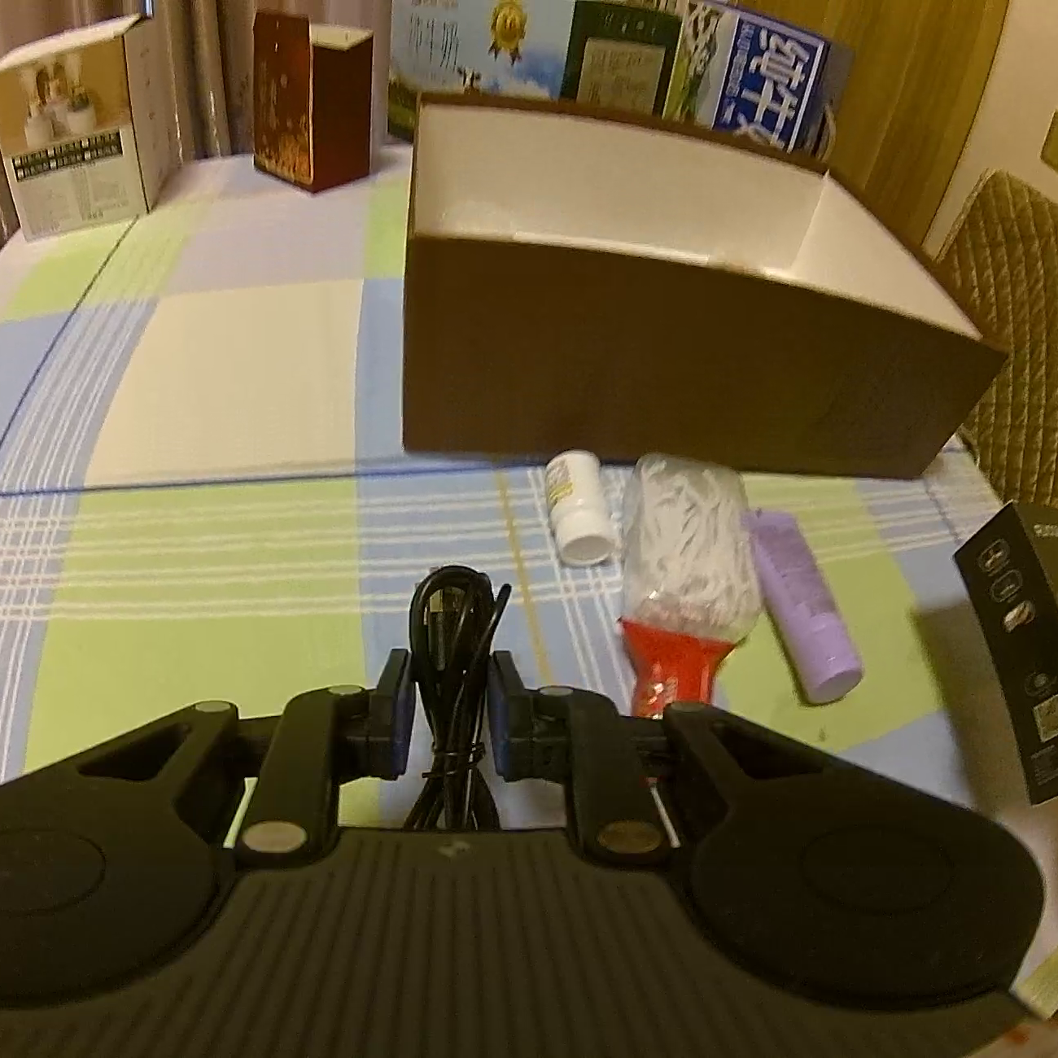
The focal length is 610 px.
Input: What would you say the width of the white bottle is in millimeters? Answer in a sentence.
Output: The estimated width of the white bottle is 27 mm.
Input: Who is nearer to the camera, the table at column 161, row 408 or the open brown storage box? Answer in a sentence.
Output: Comparing the table and the open brown storage box, the smaller distance from the camera belongs to the open brown storage box.
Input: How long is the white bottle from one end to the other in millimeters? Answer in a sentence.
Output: The span of the white bottle along its longest direction is 54 mm.
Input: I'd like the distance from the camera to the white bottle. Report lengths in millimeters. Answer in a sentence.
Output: The range from the camera to the white bottle is 259 mm.
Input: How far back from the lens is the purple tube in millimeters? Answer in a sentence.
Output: The purple tube is at a depth of 237 mm.
